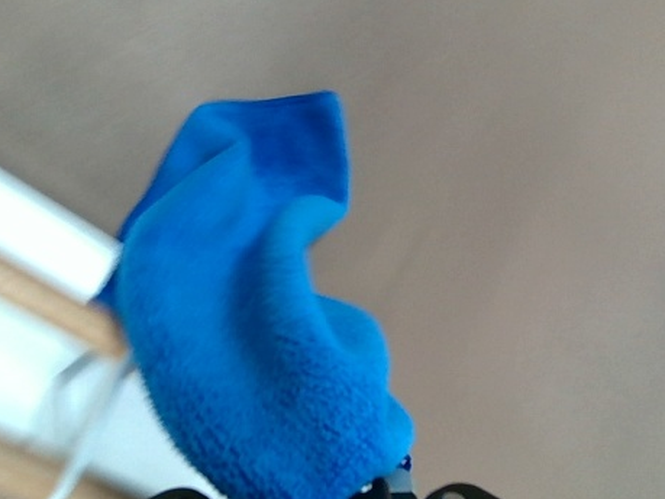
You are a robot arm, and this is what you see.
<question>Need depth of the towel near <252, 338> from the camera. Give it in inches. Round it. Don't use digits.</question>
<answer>Five inches.</answer>
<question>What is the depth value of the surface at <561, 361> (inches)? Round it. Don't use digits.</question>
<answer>Seventeen inches.</answer>
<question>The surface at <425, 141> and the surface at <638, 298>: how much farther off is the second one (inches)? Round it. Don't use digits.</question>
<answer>Four inches.</answer>
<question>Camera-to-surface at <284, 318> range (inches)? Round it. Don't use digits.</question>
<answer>Five inches.</answer>
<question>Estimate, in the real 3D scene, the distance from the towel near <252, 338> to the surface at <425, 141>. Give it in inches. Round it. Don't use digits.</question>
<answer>Eleven inches.</answer>
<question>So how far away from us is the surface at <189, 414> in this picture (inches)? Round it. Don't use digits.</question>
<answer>Five inches.</answer>
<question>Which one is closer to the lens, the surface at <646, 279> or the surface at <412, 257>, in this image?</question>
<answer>The surface at <412, 257>.</answer>
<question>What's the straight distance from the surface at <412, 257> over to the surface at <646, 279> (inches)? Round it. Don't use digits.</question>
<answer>Ten inches.</answer>
